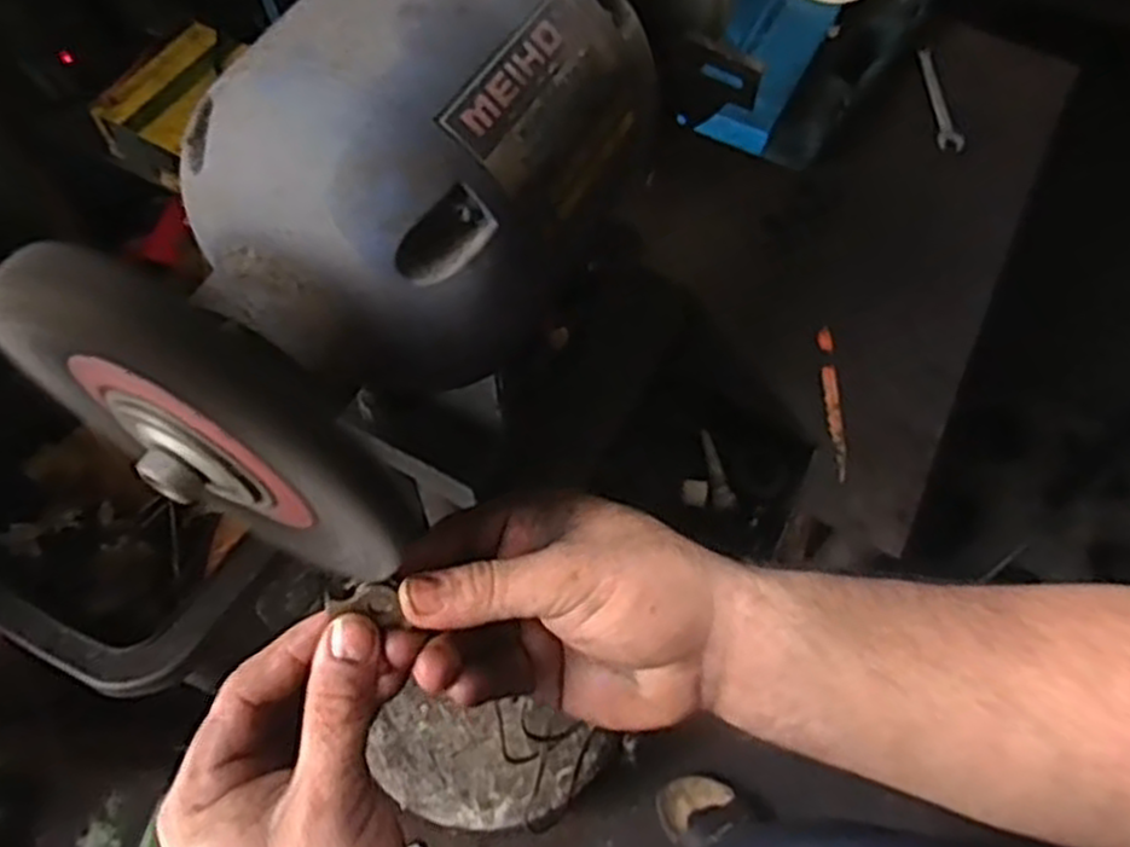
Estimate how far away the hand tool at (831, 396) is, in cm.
75.6
